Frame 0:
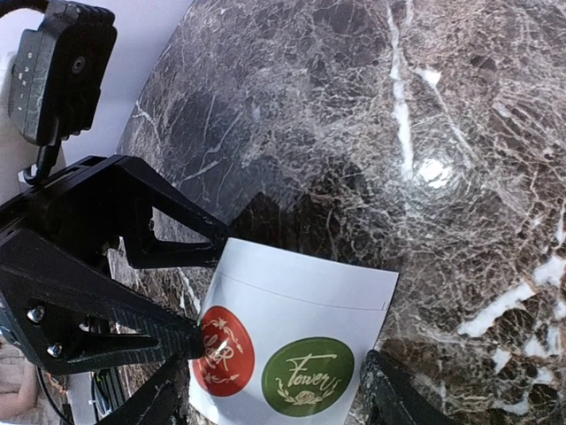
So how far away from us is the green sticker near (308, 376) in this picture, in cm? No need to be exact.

Approximately 9 cm.

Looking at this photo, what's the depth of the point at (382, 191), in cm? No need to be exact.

Approximately 10 cm.

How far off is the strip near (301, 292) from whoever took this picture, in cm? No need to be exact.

Approximately 9 cm.

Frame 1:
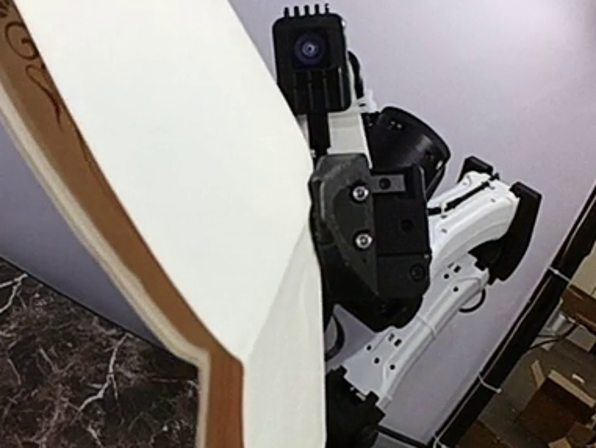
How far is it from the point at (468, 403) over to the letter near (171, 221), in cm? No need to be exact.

Approximately 82 cm.

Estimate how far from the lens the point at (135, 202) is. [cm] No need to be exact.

Approximately 8 cm.

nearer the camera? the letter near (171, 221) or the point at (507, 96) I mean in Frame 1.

The letter near (171, 221).

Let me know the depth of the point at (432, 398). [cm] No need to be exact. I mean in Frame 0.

Approximately 8 cm.

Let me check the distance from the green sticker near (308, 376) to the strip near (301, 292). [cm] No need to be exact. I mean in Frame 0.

Approximately 3 cm.

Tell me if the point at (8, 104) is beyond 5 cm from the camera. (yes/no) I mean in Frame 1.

Yes.

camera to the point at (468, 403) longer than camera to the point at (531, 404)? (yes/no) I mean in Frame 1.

No.

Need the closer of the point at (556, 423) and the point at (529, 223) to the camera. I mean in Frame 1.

The point at (529, 223).

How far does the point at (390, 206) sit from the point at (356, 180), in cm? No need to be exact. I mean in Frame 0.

Approximately 2 cm.

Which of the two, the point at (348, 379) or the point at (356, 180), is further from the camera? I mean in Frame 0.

The point at (356, 180).

